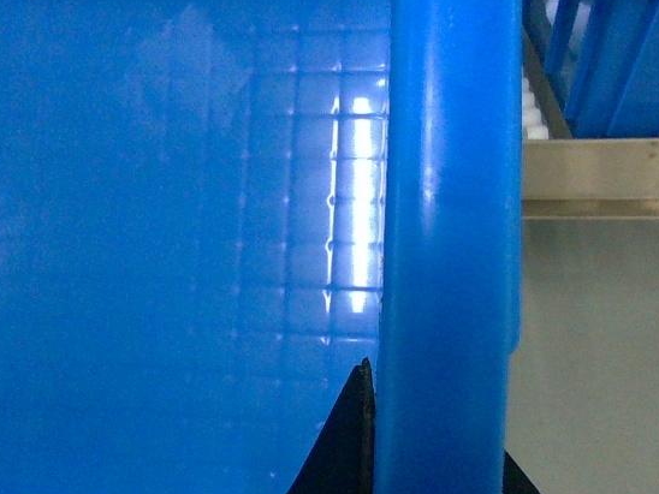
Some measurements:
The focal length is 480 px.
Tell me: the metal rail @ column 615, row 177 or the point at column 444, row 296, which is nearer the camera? point at column 444, row 296
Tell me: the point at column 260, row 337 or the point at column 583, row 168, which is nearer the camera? point at column 260, row 337
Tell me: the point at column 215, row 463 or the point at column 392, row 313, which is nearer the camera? point at column 392, row 313
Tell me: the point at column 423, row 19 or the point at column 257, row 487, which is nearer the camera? point at column 423, row 19
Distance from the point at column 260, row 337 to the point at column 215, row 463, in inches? 2.3
